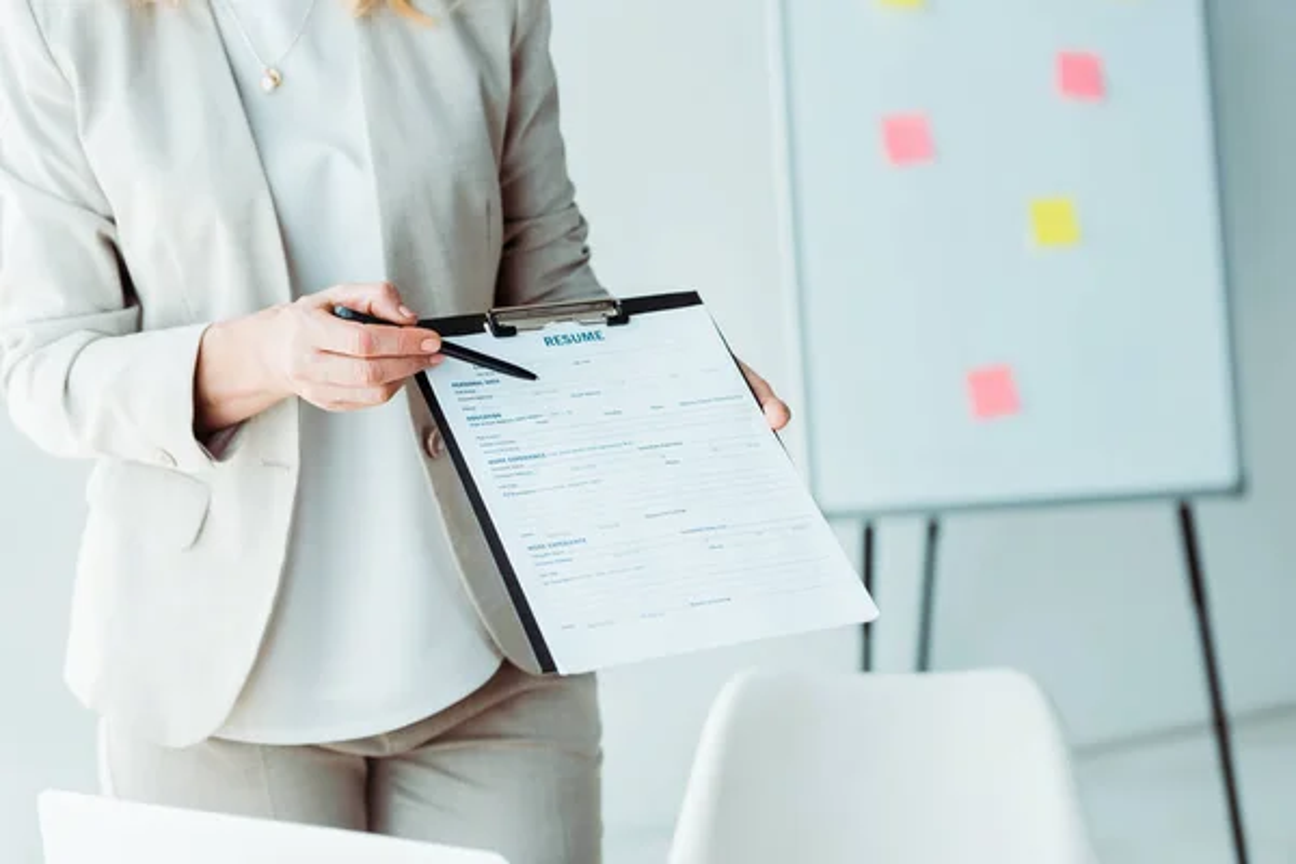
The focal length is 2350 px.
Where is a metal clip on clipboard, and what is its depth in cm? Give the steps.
Location: (554, 316)
Edges: (487, 322), (625, 312)
Apparent size = √((625 − 487)² + (322 − 312)²) = 138 px
Real size ≈ 10.5 cm
Depth = focal length × real size / apparent size = 2350 × 10.5 / 138 = 178.8 cm
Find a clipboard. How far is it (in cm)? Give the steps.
Location: (500, 335)
Edges: (525, 668), (556, 305)
Apparent size = √((556 − 525)² + (668 − 305)²) = 364 px
Real size ≈ 27.5 cm
Depth = focal length × real size / apparent size = 2350 × 27.5 / 364 = 177.5 cm
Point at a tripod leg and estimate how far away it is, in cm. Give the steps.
Location: (927, 592)
Edges: (923, 670), (932, 517)
Apparent size = √((932 − 923)² + (670 − 517)²) = 153 px
Real size ≈ 23.2 cm
Depth = focal length × real size / apparent size = 2350 × 23.2 / 153 = 356.3 cm
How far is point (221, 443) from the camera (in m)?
1.866
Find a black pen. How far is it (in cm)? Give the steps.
Location: (448, 348)
Edges: (333, 307), (538, 379)
Apparent size = √((538 − 333)² + (379 − 307)²) = 217 px
Real size ≈ 15.8 cm
Depth = focal length × real size / apparent size = 2350 × 15.8 / 217 = 171.1 cm
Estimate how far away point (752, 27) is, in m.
3.678
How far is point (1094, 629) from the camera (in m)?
4.077
